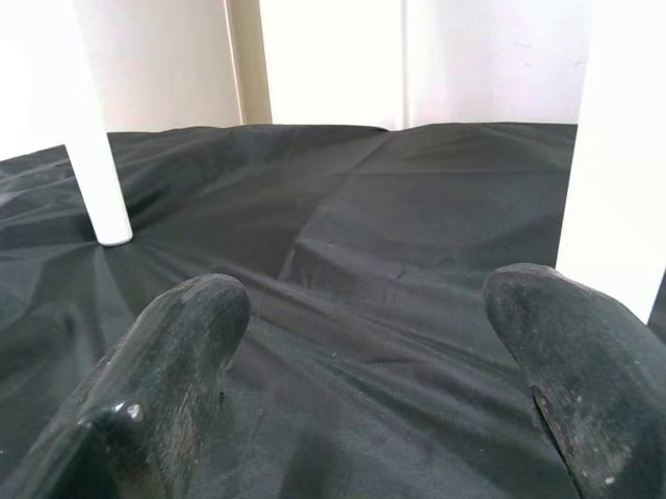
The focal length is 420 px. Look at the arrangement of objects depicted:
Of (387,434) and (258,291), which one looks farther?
(258,291)

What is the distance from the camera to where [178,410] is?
65mm

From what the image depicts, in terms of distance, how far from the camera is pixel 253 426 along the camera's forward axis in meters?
0.179

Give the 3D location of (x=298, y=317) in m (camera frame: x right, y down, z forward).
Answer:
(-0.020, 0.043, 0.241)

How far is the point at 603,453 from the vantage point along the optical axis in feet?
0.202

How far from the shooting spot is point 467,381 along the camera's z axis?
192 mm

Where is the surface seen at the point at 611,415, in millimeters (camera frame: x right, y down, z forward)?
(40, 25, 61)

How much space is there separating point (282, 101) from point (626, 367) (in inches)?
30.85

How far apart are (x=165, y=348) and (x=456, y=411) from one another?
14.8cm

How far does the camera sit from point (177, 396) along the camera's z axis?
0.215 feet

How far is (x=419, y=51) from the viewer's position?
0.676 meters

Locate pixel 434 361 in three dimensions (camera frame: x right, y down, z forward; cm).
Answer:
(4.9, 5.8, 20.4)

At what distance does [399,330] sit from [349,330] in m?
0.027

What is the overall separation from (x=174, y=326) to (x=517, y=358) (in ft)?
0.220

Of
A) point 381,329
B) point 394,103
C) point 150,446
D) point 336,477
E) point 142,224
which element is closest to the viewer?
point 150,446

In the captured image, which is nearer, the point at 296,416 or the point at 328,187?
the point at 296,416

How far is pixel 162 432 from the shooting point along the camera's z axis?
0.204ft

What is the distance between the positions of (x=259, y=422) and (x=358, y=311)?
8.7 centimetres

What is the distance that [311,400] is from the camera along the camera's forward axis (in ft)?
0.620

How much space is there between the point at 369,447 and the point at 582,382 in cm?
12.1

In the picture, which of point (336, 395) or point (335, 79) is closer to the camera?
point (336, 395)

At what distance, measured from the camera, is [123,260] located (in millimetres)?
309

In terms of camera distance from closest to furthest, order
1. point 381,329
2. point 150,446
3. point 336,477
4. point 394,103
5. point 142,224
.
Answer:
point 150,446 → point 336,477 → point 381,329 → point 142,224 → point 394,103
